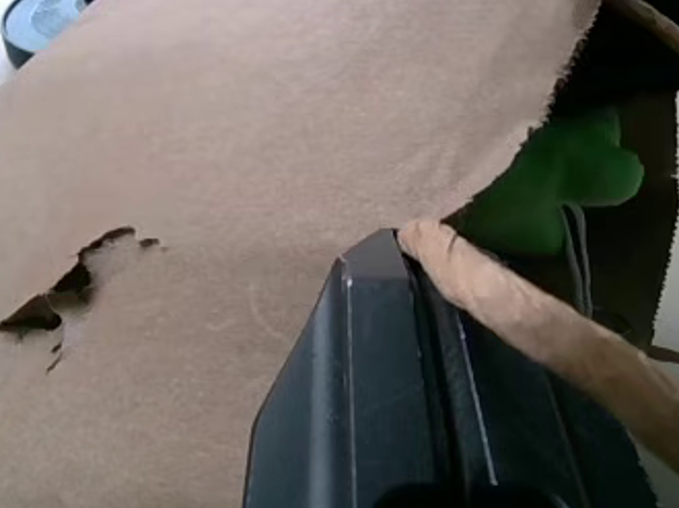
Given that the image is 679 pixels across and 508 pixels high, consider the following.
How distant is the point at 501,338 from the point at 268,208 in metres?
0.066

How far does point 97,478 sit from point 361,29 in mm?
97

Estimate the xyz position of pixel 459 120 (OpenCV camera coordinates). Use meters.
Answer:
(0.019, -0.021, 0.126)

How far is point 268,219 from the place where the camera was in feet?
0.420

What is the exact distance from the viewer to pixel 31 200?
0.517ft

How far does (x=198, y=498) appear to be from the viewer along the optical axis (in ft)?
0.326

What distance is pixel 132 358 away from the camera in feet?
0.391

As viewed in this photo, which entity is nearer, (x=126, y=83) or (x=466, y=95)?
(x=466, y=95)

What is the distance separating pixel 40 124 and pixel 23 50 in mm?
262

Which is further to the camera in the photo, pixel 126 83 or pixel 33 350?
pixel 126 83

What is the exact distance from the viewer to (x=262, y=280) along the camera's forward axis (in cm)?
11.9

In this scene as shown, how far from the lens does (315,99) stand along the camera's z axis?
0.147m

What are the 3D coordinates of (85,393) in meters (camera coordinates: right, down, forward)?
(-0.037, 0.020, 0.118)

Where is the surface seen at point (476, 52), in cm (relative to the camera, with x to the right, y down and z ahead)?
(2.3, -3.4, 13.6)

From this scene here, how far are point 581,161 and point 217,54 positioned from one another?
0.266 feet

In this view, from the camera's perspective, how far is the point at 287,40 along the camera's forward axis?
0.548ft

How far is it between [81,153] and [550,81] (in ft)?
0.311

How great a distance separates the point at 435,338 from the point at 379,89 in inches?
3.09

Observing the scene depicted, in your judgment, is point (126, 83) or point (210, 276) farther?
point (126, 83)

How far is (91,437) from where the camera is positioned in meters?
0.112

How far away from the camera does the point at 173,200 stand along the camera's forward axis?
0.141 metres
